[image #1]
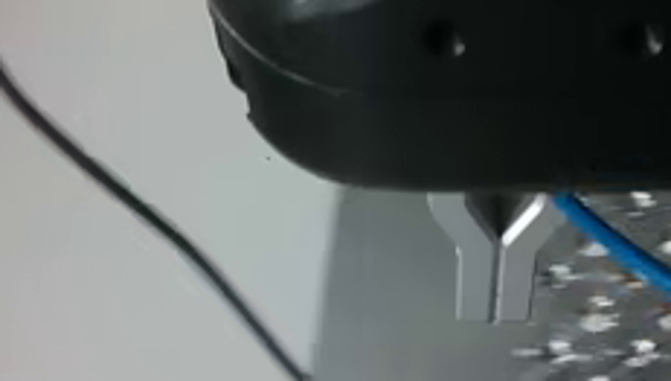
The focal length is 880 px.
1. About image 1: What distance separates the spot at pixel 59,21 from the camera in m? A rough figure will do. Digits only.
0.32
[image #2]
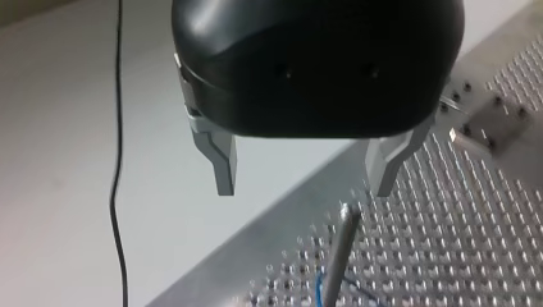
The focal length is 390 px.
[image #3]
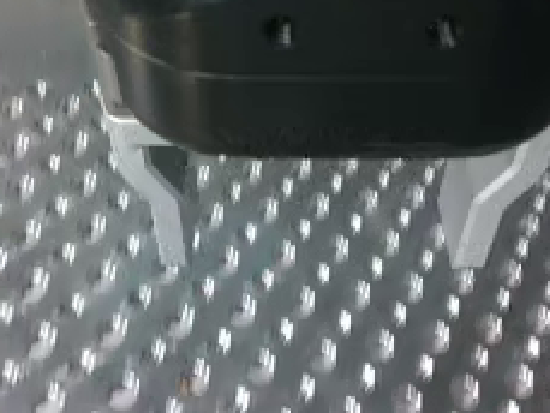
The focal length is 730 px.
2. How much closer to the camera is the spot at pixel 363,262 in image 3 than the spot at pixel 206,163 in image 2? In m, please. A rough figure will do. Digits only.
0.19
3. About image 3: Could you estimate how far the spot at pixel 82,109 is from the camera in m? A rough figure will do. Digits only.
0.27
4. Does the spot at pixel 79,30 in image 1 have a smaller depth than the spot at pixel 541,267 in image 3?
Nope.
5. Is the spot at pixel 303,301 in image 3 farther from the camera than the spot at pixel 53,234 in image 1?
Nope.
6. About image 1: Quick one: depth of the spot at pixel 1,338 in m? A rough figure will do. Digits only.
0.26
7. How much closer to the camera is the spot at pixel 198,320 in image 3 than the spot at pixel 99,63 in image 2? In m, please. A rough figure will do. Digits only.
0.34
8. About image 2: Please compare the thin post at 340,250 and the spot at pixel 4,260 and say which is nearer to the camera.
thin post at 340,250
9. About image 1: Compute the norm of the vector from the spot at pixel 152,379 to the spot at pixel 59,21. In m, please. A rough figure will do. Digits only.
0.14
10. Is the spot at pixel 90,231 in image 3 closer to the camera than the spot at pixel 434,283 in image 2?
Yep.
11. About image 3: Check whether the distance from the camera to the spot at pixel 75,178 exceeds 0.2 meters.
Yep.
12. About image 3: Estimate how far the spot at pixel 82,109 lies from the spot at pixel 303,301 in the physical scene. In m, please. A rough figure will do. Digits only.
0.11
